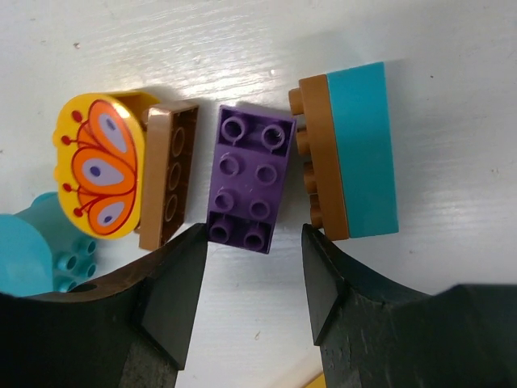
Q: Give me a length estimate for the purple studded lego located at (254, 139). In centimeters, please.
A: About 6.1 centimeters.
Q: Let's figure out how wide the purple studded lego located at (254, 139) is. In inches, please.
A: About 1.2 inches.
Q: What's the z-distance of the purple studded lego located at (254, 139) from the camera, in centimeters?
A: About 13.2 centimeters.
